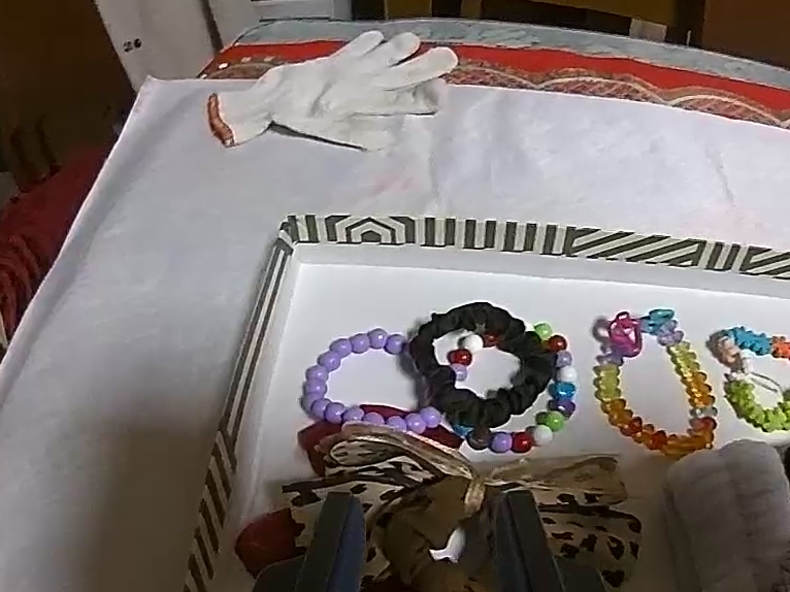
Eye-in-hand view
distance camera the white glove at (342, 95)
438 mm

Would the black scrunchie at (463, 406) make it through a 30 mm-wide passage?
no

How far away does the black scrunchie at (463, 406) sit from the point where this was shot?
275 mm

